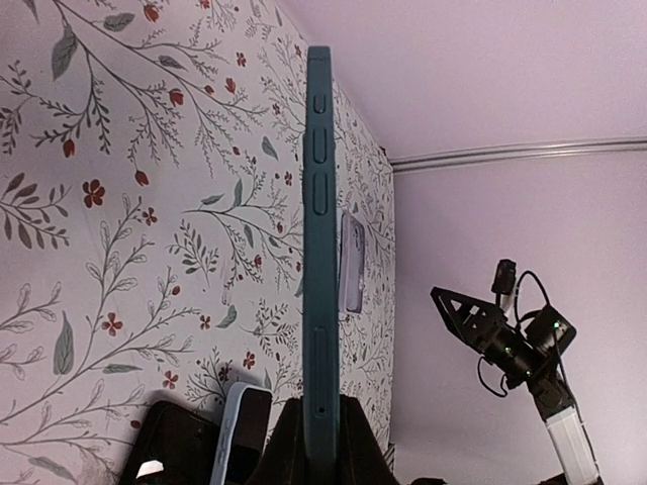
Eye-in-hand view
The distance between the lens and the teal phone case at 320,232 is eight centimetres.
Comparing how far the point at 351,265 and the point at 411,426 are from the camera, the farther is the point at 411,426.
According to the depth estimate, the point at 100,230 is eighteen centimetres from the camera.
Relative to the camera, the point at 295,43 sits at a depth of forty-two centimetres.
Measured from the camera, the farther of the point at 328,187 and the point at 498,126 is the point at 498,126.
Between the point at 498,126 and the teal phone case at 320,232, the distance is seventy-seven centimetres.
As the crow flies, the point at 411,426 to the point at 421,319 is twenty-seven centimetres.
